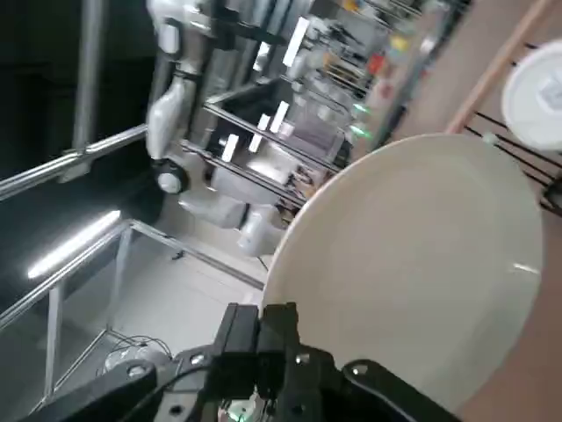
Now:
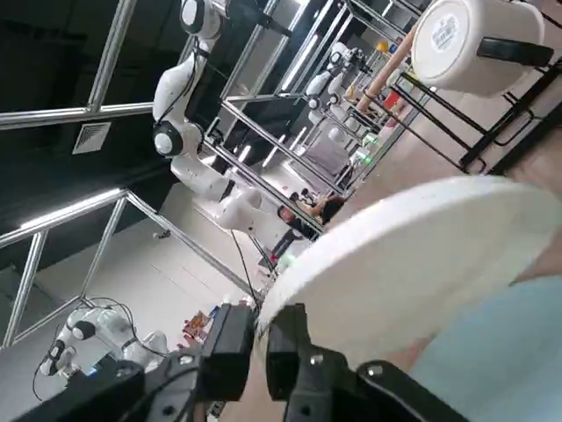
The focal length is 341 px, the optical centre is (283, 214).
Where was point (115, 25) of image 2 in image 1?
[85, 60]
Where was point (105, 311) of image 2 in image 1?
[141, 349]
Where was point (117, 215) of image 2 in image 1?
[126, 245]
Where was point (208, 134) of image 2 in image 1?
[204, 149]
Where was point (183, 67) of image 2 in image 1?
[173, 96]
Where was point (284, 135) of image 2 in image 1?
[265, 117]
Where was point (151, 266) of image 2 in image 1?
[165, 276]
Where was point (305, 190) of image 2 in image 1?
[299, 167]
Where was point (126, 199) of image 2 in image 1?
[131, 228]
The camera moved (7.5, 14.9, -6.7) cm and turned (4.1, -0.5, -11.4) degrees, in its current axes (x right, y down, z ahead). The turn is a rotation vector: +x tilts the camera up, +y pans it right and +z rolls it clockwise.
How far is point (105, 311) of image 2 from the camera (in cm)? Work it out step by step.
Same point in image 1: (141, 349)
Lens distortion: small
With the camera's turn undone = (141, 349) rotated by (-4.1, 0.5, 11.4) degrees = (114, 346)
Shift in y = 346 - 311 = 35 px
Pixels from centre = 346 - 214 = 132 px
Depth = (focal length × move down - pixels from centre × move ahead) / shift = (341 × 14.9 - 132 × (-6.7)) / 35 = (5080.9 - (-884.4)) / 35 = 5965.3 / 35 = 170.4 cm
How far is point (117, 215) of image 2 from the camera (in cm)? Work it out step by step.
Same point in image 1: (126, 245)
Lens distortion: small
With the camera's turn undone = (126, 245) rotated by (-4.1, 0.5, 11.4) degrees = (123, 238)
Shift in y = 238 - 215 = 23 px
Pixels from centre = 238 - 214 = 24 px
Depth = (focal length × move down - pixels from centre × move ahead) / shift = (341 × 14.9 - 24 × (-6.7)) / 23 = (5080.9 - (-160.8)) / 23 = 5241.7 / 23 = 227.9 cm
